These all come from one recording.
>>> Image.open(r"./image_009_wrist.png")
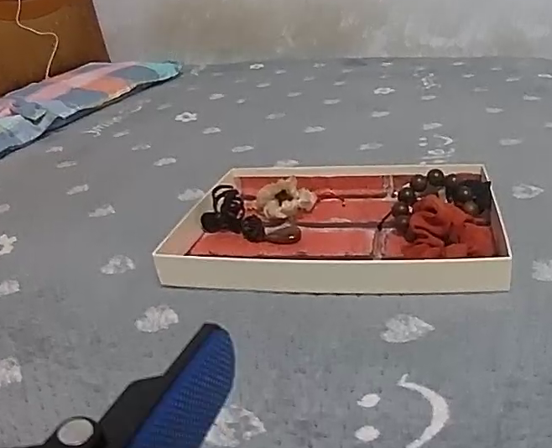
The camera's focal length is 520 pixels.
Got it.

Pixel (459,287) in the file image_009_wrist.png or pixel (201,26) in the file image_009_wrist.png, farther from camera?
Pixel (201,26) in the file image_009_wrist.png lies farther out.
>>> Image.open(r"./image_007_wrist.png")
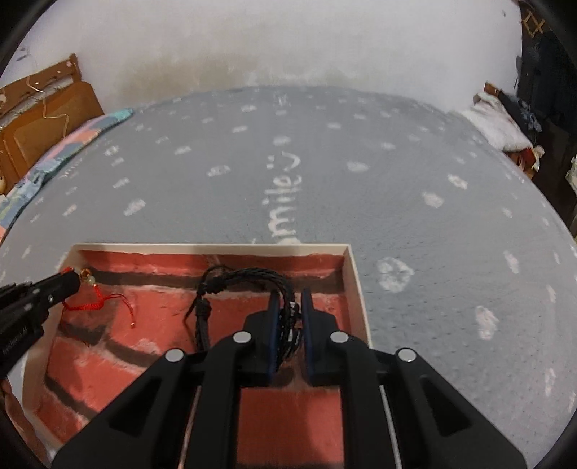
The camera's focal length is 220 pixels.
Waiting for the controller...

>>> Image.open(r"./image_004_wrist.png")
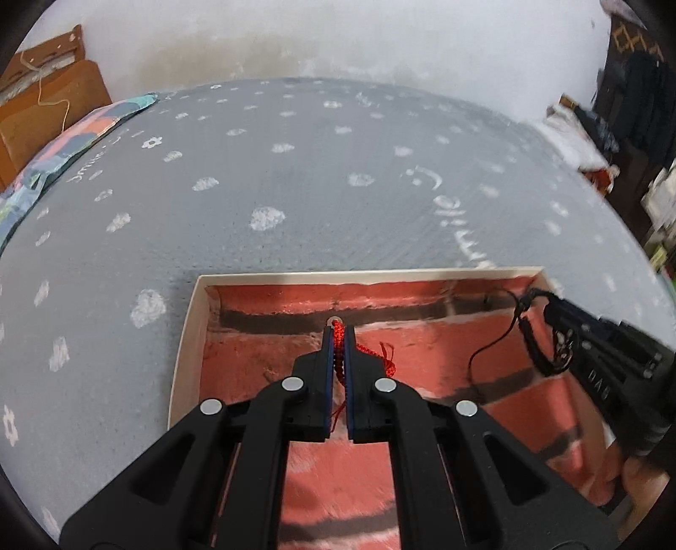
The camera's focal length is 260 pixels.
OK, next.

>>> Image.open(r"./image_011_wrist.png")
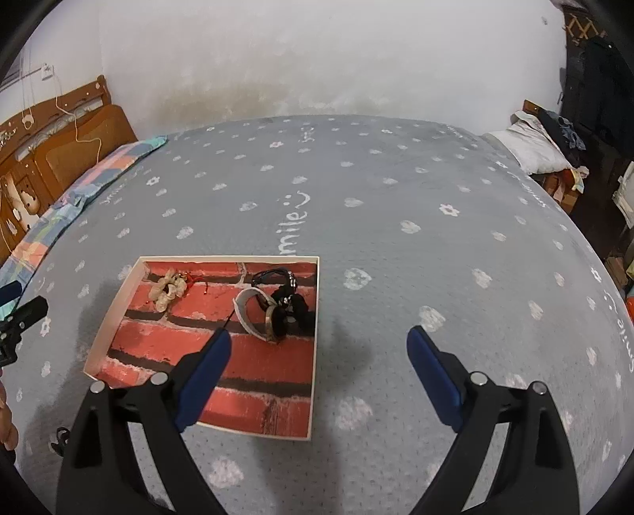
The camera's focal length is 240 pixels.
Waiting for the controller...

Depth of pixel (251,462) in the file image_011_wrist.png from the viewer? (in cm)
Roughly 17.7 centimeters from the viewpoint.
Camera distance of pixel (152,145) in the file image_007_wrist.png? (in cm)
46.1 centimeters.
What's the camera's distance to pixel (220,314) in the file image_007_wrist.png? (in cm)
17.1 centimeters, roughly.
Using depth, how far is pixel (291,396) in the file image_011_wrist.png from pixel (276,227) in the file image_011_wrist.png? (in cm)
The distance is about 30.3 centimeters.
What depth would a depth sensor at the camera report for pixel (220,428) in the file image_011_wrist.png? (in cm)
Close to 19.9 centimeters.
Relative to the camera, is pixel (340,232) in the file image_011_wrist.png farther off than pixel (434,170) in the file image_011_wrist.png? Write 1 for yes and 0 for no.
0
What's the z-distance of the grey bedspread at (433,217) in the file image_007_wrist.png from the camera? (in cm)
I'd estimate 25.4 centimeters.
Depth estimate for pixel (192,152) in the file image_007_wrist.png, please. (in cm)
About 40.2 centimeters from the camera.
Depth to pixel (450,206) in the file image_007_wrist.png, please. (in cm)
Looks like 27.1 centimeters.
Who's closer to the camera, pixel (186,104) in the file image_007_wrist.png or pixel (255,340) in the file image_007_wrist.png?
Pixel (255,340) in the file image_007_wrist.png is the nearer one.
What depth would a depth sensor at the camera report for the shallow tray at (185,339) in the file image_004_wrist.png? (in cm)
About 14.8 centimeters from the camera.
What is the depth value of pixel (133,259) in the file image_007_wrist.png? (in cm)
Maybe 19.5 centimeters.
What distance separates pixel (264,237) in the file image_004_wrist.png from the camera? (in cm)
25.6 centimeters, roughly.
